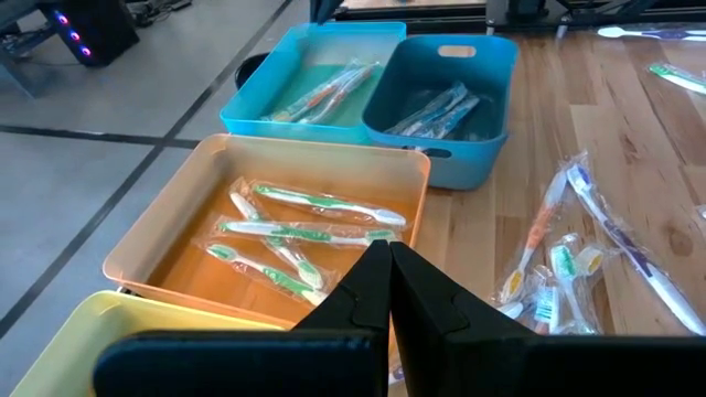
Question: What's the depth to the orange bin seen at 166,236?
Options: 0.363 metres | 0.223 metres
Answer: 0.363 metres

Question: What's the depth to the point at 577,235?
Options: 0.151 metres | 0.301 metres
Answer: 0.301 metres

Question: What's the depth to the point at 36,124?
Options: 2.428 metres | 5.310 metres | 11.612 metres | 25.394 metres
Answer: 2.428 metres

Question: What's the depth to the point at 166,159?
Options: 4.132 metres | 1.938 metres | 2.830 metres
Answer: 1.938 metres

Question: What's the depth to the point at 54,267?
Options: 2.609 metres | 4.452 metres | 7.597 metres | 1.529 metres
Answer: 1.529 metres

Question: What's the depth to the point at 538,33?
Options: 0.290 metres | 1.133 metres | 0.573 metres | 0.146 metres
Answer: 0.573 metres

